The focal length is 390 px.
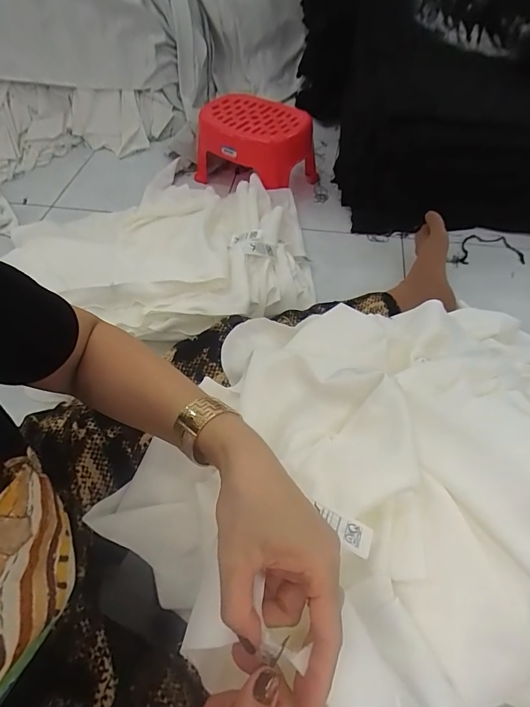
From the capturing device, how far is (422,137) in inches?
31.01

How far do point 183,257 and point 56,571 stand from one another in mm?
474

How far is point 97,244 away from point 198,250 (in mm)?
233

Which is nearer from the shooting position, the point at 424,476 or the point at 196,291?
the point at 424,476

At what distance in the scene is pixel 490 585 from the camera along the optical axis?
326 millimetres

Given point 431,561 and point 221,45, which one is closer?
point 431,561

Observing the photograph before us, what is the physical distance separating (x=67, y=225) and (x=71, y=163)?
0.309 m

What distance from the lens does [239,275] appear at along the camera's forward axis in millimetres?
627

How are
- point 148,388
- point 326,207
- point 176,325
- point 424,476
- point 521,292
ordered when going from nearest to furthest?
point 148,388
point 424,476
point 176,325
point 521,292
point 326,207

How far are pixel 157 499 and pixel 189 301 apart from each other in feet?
1.032

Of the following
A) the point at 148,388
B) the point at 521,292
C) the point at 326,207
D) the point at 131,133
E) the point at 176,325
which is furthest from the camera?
the point at 131,133

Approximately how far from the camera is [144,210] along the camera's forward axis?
0.803 metres

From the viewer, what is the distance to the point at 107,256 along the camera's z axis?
69.8 centimetres

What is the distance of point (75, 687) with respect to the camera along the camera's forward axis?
1.057 feet

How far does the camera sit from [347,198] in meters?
0.986

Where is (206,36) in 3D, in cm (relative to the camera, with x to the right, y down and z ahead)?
(-15.6, -83.9, 103.8)

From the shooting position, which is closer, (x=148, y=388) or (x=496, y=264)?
(x=148, y=388)

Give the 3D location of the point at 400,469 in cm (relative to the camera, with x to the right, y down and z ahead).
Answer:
(11.3, 9.7, 32.9)

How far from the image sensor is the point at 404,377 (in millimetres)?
439

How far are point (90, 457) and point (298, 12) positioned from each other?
112.9 centimetres

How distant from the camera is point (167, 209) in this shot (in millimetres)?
788

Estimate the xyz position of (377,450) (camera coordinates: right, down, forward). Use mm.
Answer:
(100, 86, 348)

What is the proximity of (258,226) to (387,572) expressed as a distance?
55.9 cm
